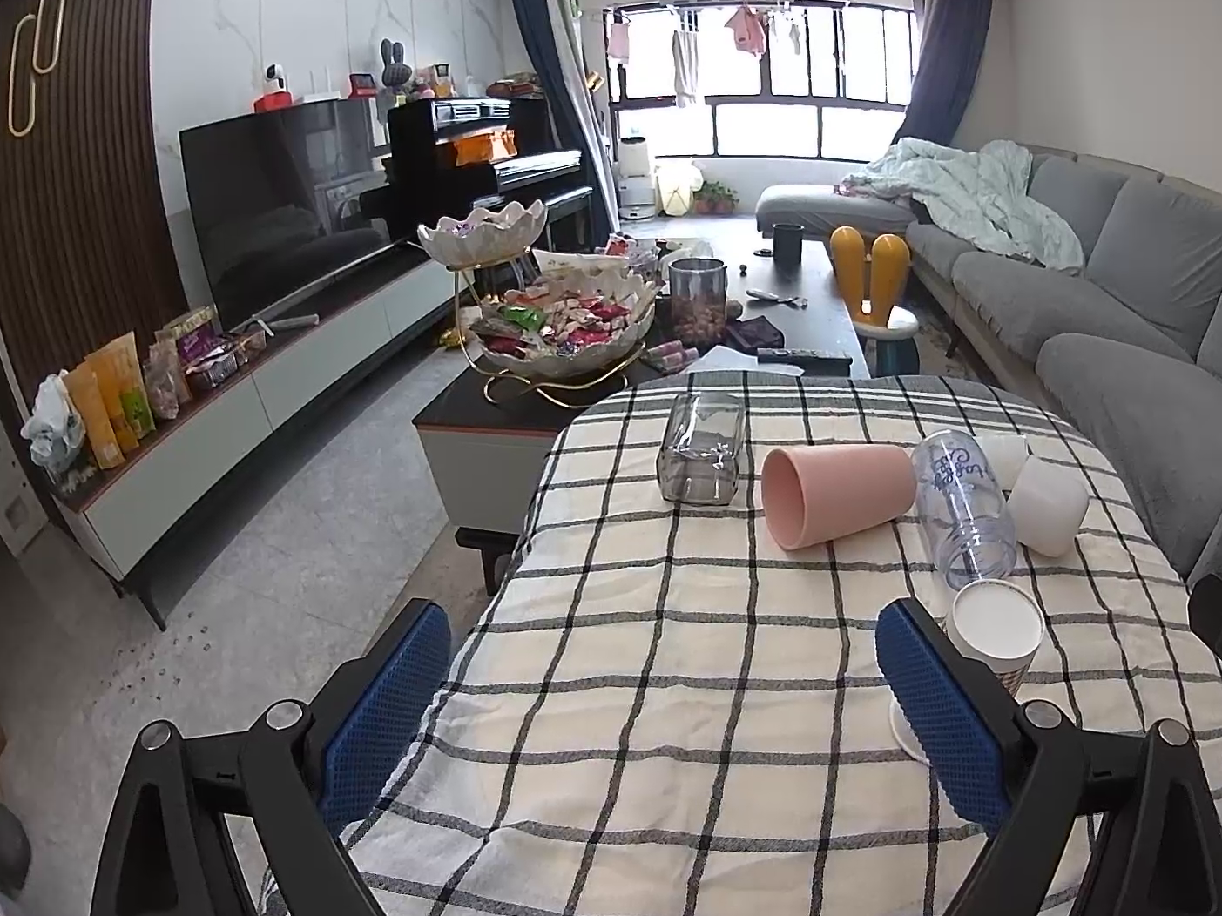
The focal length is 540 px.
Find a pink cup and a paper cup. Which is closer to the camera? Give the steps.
Pink cup: pixel (821, 493), depth ≈ 35.2 cm
Paper cup: pixel (995, 623), depth ≈ 20.9 cm
Comparison: 20.9 < 35.2
Answer: paper cup
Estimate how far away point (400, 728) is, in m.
0.07
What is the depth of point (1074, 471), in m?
0.43
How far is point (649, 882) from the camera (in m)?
0.20
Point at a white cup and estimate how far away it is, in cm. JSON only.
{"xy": [1049, 501], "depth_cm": 32.9}
